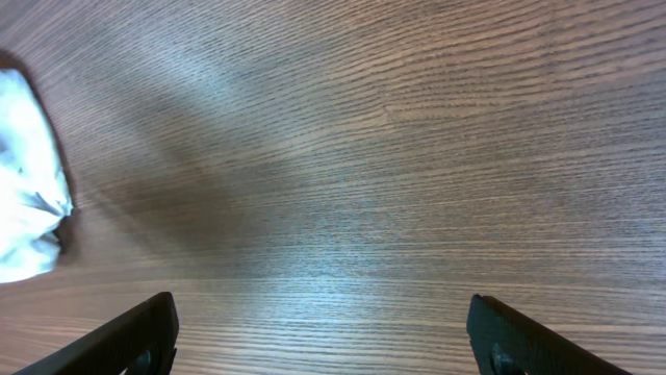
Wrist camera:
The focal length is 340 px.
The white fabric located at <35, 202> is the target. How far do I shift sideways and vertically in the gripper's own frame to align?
29 centimetres to the left / 8 centimetres down
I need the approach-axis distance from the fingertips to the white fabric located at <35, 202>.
around 22 centimetres
